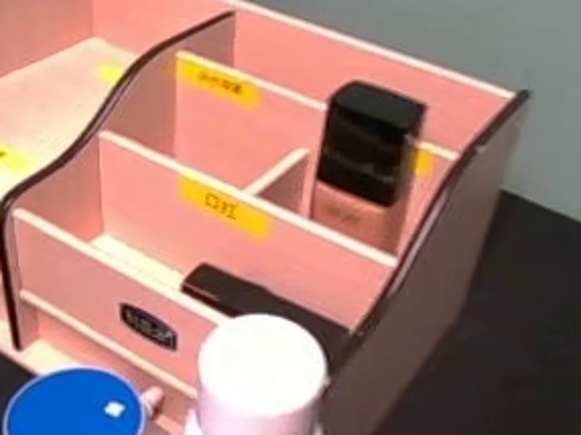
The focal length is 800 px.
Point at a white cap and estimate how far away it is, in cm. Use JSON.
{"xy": [261, 366], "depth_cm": 21.9}
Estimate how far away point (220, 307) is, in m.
0.355
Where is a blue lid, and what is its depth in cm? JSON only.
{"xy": [76, 419], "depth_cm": 31.0}
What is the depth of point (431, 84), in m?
0.393
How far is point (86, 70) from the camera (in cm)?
47.3
